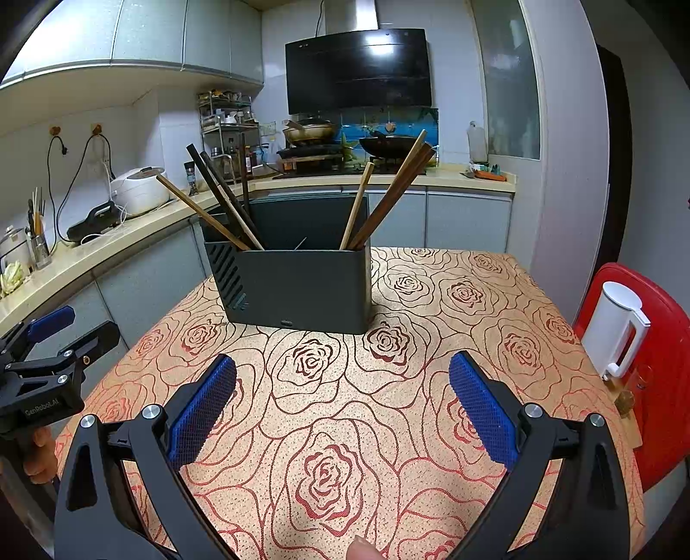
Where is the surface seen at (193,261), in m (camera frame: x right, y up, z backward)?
(-0.549, 0.080, -0.869)

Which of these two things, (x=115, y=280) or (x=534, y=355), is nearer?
(x=534, y=355)

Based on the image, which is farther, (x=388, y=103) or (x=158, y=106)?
(x=388, y=103)

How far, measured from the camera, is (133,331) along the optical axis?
60.7cm

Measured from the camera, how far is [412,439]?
0.640ft

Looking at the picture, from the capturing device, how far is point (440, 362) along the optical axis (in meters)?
0.28

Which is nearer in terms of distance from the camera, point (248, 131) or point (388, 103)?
point (388, 103)

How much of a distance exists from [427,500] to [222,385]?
0.17m

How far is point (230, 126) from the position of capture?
1.23m

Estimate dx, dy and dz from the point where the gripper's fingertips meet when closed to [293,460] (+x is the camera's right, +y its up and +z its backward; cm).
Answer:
(-4.2, -11.3, -5.5)

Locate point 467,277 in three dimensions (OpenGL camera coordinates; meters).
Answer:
(0.223, 0.009, -0.438)

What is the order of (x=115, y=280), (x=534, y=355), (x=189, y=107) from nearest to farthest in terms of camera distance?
(x=534, y=355)
(x=115, y=280)
(x=189, y=107)

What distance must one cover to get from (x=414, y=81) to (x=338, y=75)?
432 mm

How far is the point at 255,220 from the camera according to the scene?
32.5 cm

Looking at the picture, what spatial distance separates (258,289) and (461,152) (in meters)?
1.52

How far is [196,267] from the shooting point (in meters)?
0.88

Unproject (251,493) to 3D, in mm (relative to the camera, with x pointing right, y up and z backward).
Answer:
(-73, -168, -153)

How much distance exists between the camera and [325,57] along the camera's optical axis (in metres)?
1.13

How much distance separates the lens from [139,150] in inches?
38.32

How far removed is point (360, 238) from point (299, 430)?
0.20 metres

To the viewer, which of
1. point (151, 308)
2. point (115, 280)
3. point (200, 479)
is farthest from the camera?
point (151, 308)

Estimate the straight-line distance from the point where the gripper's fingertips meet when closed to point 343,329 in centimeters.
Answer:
20.3

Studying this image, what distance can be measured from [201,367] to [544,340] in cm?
44.5

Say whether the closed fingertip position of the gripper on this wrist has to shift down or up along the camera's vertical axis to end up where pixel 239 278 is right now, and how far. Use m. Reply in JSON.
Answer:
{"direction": "up", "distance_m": 0.042}

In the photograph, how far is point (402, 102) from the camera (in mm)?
1198

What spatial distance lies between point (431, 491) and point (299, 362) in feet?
0.65

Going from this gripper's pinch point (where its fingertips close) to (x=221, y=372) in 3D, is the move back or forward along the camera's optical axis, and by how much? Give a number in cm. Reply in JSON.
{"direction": "back", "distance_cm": 4.3}
